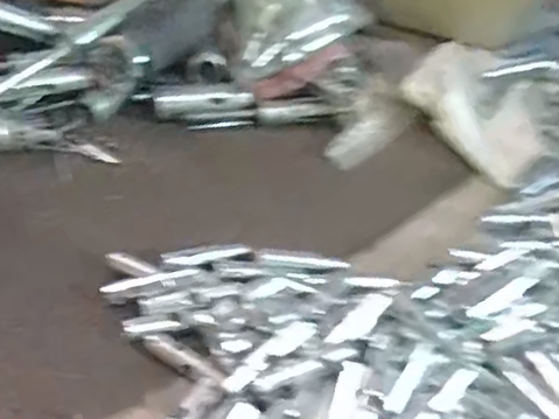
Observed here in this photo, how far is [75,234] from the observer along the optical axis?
42.7cm

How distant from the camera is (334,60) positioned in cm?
55.6

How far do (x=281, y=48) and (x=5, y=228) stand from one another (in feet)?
0.813

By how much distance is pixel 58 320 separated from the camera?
0.381 metres

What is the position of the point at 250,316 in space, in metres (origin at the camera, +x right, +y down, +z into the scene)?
(-0.015, 0.054, 0.367)

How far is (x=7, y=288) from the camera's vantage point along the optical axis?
0.387 m

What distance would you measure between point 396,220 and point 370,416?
0.582ft

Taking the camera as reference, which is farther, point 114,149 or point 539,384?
point 114,149

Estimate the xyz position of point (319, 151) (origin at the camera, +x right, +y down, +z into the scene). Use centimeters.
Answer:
(2.7, -4.1, 52.8)

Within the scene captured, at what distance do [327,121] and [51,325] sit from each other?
0.261 meters

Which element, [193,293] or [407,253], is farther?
[407,253]

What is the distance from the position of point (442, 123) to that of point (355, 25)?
0.323 ft

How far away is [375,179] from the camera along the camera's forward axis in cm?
51.0

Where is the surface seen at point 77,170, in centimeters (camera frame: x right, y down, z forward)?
(-13.6, -2.6, 47.5)

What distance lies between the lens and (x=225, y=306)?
382 millimetres

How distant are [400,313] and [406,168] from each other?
0.542 feet

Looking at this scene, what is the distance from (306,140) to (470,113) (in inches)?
5.14

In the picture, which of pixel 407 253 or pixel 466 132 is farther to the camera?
pixel 466 132

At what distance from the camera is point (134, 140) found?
508 mm

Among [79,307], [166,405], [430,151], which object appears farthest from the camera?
[430,151]

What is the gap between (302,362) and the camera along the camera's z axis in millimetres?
353

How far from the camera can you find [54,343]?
1.215ft

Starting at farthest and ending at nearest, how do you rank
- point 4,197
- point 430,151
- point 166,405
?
point 430,151 > point 4,197 > point 166,405
